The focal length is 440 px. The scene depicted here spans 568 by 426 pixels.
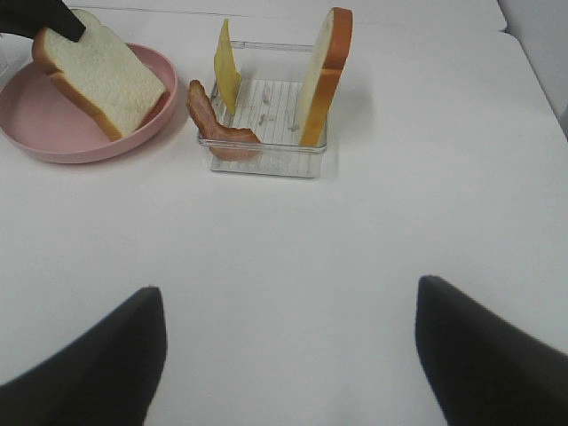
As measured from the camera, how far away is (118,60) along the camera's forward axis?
50.2cm

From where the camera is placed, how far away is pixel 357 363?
1.145ft

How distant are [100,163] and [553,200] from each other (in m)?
0.480

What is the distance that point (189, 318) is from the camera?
372 millimetres

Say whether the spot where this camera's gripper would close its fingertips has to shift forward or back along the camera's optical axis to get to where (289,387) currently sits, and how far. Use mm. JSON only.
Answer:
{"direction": "forward", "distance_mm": 217}

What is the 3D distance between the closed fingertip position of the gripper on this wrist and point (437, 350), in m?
0.039

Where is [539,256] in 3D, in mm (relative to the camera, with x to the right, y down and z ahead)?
(237, 55, 417)

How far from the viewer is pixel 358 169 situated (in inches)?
19.13

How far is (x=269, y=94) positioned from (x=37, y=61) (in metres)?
0.259

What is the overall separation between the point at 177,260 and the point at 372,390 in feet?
0.654

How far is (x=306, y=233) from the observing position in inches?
16.90

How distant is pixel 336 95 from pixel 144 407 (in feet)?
1.679

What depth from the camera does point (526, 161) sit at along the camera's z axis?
49.8cm

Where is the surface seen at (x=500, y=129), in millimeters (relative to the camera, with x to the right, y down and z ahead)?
(258, -81, 533)

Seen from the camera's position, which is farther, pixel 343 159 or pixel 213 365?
pixel 343 159

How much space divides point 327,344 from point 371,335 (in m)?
0.037

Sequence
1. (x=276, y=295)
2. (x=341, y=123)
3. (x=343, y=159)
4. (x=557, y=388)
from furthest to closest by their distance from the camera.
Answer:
(x=341, y=123) → (x=343, y=159) → (x=276, y=295) → (x=557, y=388)

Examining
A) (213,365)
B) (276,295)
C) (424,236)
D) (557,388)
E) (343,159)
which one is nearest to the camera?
(557,388)

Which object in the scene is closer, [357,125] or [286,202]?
[286,202]

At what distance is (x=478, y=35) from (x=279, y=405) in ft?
1.951

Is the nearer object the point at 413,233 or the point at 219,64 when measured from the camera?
the point at 413,233

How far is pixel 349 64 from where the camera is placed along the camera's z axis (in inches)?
24.22

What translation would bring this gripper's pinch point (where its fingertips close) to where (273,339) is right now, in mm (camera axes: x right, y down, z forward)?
(-9, 84, 241)

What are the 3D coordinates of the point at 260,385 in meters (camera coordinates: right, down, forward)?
(-0.018, 0.143, 0.338)

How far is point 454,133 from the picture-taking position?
52.6 cm

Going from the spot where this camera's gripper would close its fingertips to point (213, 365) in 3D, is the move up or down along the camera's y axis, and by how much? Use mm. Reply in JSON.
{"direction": "down", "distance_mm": 100}

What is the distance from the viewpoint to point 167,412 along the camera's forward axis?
1.068 feet
